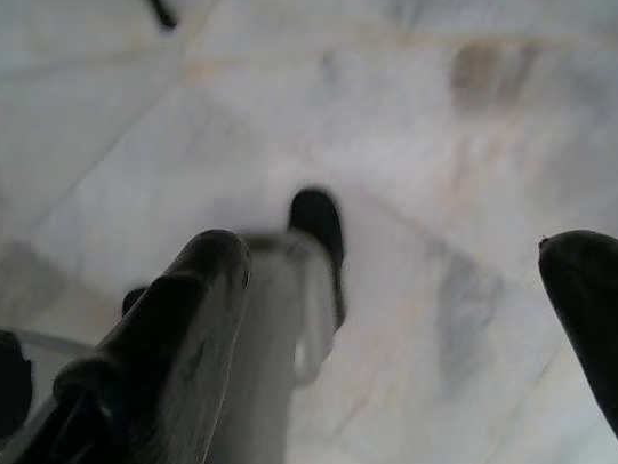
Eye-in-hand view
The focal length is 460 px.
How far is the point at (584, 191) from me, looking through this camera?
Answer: The point at (584, 191) appears at a camera distance of 0.577 metres.
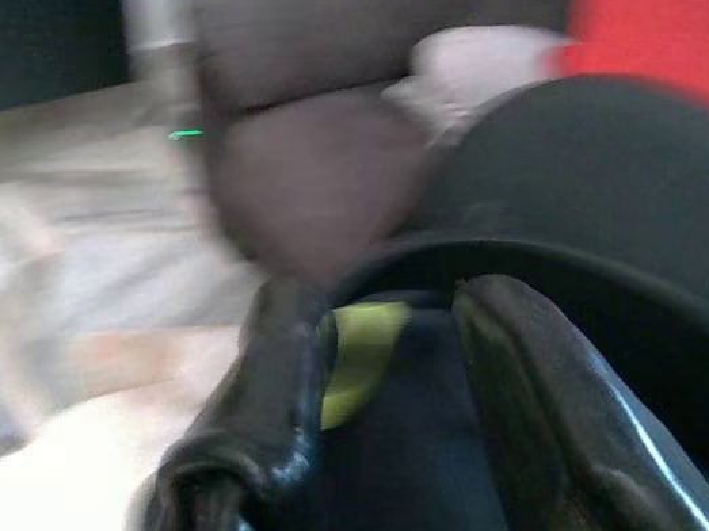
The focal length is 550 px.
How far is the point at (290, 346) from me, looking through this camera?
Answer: The point at (290, 346) appears at a camera distance of 0.073 metres.
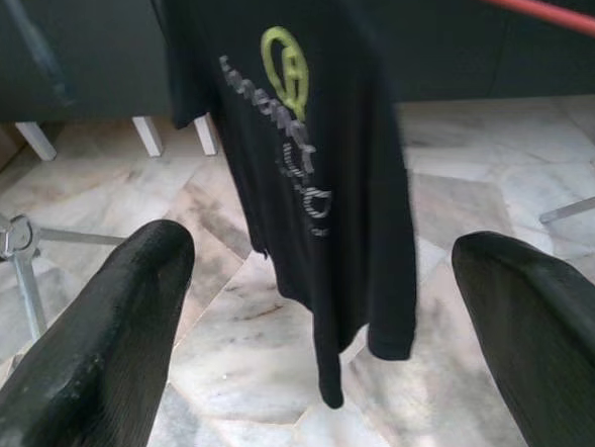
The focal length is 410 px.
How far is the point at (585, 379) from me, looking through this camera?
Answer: The point at (585, 379) appears at a camera distance of 0.060 metres.
